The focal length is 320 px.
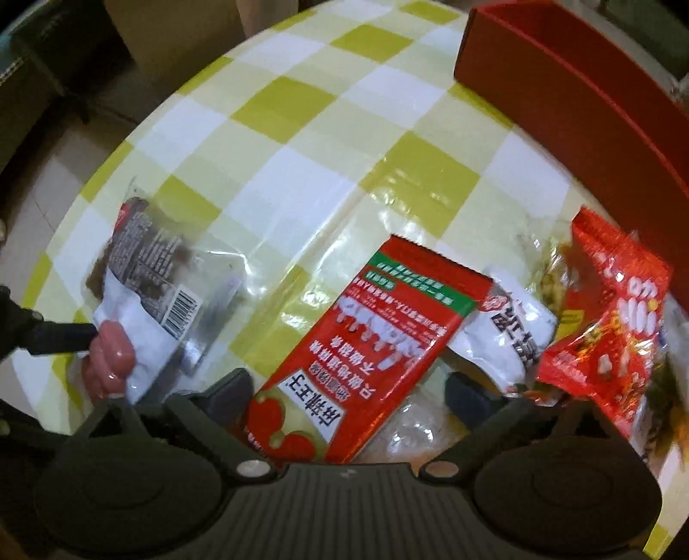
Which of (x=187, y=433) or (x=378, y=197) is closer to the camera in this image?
(x=187, y=433)

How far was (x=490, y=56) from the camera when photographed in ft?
0.51

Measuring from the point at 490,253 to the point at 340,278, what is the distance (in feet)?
0.28

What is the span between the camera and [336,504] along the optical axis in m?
0.05

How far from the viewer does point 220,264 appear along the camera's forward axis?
165 millimetres

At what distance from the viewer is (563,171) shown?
0.586 feet

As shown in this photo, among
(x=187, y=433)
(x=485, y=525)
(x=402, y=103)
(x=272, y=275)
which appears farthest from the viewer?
(x=402, y=103)

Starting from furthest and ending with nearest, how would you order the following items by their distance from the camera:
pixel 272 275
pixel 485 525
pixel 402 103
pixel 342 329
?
pixel 402 103 → pixel 272 275 → pixel 342 329 → pixel 485 525

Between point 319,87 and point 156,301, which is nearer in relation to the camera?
point 156,301

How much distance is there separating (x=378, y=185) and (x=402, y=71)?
4.56 inches

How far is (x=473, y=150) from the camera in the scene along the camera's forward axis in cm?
18.1

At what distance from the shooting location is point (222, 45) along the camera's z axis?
225 millimetres

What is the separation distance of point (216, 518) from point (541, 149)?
260 millimetres

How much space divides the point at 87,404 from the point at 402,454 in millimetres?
193

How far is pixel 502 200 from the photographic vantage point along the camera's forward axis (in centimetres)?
17.2

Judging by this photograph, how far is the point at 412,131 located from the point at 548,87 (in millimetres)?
101

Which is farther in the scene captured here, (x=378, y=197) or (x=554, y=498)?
(x=378, y=197)

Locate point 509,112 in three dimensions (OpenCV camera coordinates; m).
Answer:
(0.120, -0.138, 0.185)

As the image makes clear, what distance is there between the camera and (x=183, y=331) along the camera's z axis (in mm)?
154

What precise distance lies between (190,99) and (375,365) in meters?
0.24

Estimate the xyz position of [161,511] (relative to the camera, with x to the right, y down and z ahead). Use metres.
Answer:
(-0.031, 0.035, 0.038)

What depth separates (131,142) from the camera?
0.19 metres

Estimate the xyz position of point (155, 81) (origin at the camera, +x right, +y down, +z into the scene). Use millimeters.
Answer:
(-168, -192, 196)
